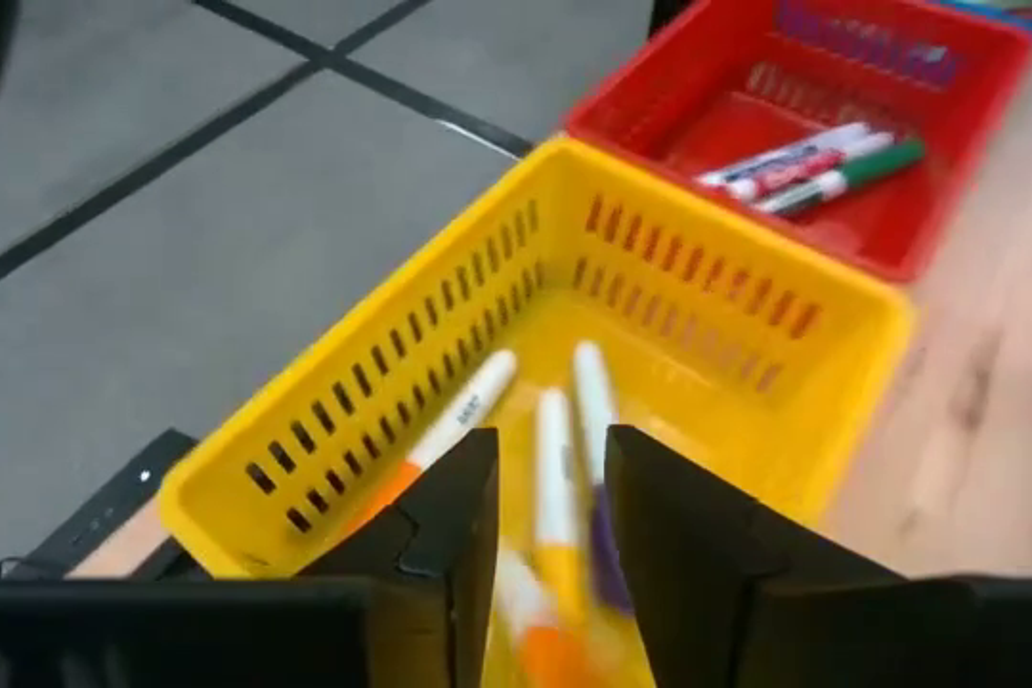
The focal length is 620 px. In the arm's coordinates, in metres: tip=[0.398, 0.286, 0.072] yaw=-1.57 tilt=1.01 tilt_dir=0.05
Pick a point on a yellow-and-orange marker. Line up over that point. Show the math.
Yellow-and-orange marker: at (543, 545)
Where the gripper would land: (559, 579)
Offset right in the image ≈ -0.004 m
Offset up in the image ≈ 0.009 m
Image right, in the arm's axes = (cos(yaw), sin(yaw)) = (cos(-1.57), sin(-1.57)) = (0.001, -1.000)
Image up, in the arm's axes = (-sin(yaw), cos(yaw)) = (1.000, 0.001)
Move = offset right × image right + offset up × image up = -0.004 × (0.001, -1.000) + 0.009 × (1.000, 0.001) = (0.009, 0.004) m
Goal = tip + move = (0.398, 0.286) + (0.009, 0.004) = (0.407, 0.290) m
Length of the move = √(0.009² + 0.004²) = 0.010 m
Lined up already (within 0.02 m)? 0.010 < 0.02, so yes
